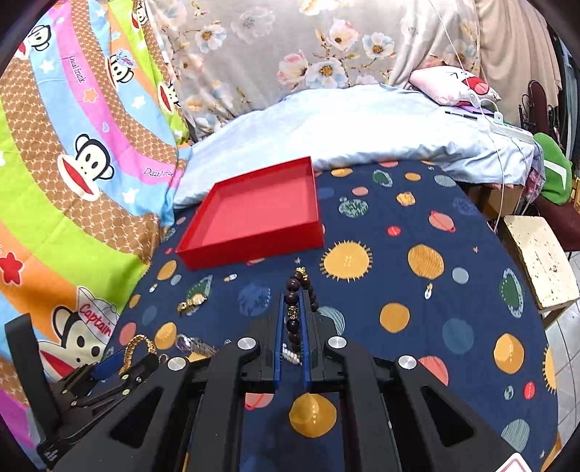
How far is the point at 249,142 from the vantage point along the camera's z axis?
0.75m

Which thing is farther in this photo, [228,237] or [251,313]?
[228,237]

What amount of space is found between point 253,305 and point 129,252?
35.2cm

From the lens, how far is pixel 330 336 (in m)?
0.08

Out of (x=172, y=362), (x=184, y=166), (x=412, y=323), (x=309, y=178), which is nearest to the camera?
(x=172, y=362)

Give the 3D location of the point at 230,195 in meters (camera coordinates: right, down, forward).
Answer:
(-0.146, -0.099, 0.538)

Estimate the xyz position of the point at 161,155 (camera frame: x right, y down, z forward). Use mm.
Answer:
(-466, -296, 688)

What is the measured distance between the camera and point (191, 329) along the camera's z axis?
0.917ft

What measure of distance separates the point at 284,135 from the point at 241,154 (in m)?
0.16

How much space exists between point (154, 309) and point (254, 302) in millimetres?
195

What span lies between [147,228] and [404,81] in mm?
1315

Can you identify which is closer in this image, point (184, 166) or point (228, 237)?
point (228, 237)

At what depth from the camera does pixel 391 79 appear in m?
0.91

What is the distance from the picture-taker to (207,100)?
3.453 feet

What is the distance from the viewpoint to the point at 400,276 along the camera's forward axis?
251 millimetres

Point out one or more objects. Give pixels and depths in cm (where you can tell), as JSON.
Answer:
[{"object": "red open box", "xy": [255, 246], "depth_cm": 32.8}, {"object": "dark bead bracelet", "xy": [299, 279]}, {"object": "pale blue blanket", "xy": [363, 126], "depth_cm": 59.8}, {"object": "white stool", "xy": [539, 253]}, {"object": "monkey-print quilt", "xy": [71, 162]}]

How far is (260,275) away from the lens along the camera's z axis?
0.32 metres

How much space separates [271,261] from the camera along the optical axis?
13.25 inches
